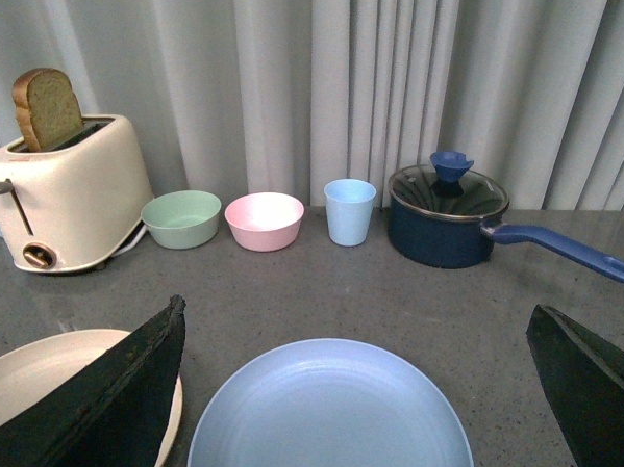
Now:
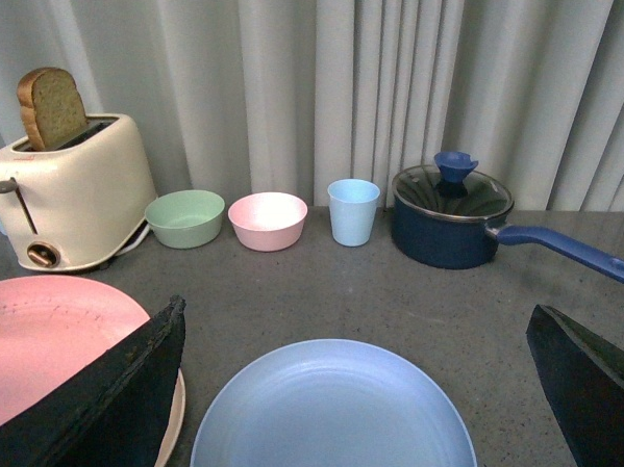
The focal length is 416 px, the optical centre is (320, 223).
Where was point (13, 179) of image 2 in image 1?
[8, 180]
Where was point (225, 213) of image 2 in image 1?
[222, 214]
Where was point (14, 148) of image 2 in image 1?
[9, 149]
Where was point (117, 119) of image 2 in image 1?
[113, 119]
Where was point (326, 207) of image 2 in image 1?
[323, 207]
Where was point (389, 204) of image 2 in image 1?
[385, 204]
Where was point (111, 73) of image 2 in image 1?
[107, 74]
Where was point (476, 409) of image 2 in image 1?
[472, 407]
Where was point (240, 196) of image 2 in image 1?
[236, 196]
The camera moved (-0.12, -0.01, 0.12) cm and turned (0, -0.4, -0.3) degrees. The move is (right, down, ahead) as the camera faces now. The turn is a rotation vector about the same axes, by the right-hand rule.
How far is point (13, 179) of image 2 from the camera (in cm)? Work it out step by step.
Same point in image 1: (8, 180)
Lens distortion: small
Corrected for the turn = (8, 180) rotated by (0, 0.4, 0.3) degrees = (13, 179)
Parallax in x = 13 - 13 = 0 px, too small to triangulate
Depth by eye ≈ 46.9 cm
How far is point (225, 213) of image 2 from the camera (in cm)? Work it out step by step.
Same point in image 1: (222, 214)
Lens distortion: small
Corrected for the turn = (222, 214) rotated by (0, 0.4, 0.3) degrees = (225, 214)
Parallax in y = 214 - 213 = 1 px, too small to triangulate
Depth by eye ≈ 69.7 cm
